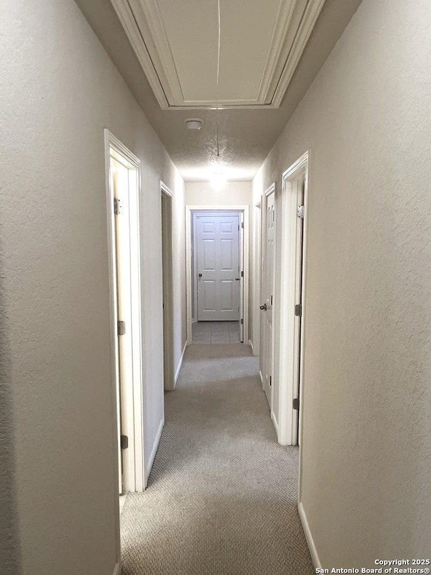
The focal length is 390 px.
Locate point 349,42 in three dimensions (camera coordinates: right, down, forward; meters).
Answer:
(0.47, -0.85, 1.38)

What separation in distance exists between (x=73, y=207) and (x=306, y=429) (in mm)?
1599

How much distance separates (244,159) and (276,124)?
1.22m

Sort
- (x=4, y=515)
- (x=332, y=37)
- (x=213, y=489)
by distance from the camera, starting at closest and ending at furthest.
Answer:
(x=4, y=515) → (x=332, y=37) → (x=213, y=489)

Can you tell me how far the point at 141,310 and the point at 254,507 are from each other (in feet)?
4.38

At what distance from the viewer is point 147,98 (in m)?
2.12

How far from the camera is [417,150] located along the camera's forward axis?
2.95 feet

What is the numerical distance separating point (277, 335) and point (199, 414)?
1.07 metres

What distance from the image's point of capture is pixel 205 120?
2.55 metres

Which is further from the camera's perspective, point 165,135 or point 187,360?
point 187,360

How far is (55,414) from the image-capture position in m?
1.10

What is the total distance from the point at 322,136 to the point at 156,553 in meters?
2.16

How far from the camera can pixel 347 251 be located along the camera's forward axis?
1405mm

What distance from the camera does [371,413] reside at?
3.86 feet

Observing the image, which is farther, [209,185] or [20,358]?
[209,185]

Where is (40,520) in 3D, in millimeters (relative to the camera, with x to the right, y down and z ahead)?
(-445, 590, 1000)

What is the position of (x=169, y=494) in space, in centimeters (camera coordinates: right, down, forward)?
(-29, 128, 243)

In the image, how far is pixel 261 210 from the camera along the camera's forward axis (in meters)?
4.23

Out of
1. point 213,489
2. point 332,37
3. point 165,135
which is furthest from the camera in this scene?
point 165,135

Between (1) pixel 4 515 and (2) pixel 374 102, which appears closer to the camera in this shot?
(1) pixel 4 515

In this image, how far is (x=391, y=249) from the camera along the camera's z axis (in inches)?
40.9

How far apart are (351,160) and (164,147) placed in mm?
2270

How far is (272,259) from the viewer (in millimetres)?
3447
